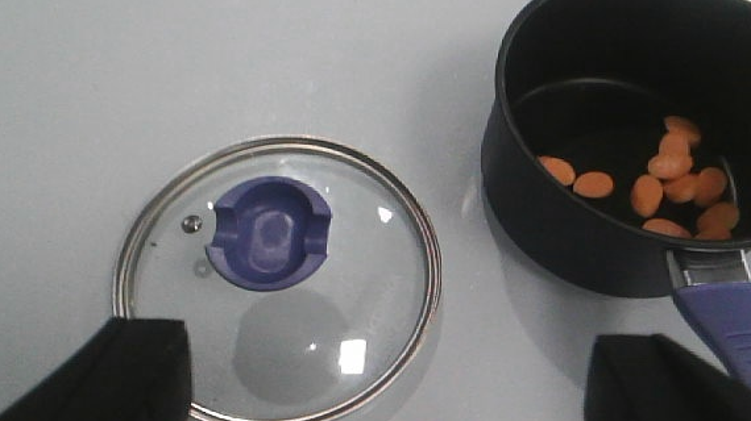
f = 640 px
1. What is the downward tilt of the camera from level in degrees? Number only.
61
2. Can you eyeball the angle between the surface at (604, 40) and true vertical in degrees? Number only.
1
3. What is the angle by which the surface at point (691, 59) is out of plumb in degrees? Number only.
1
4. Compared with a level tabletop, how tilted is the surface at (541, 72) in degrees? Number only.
85
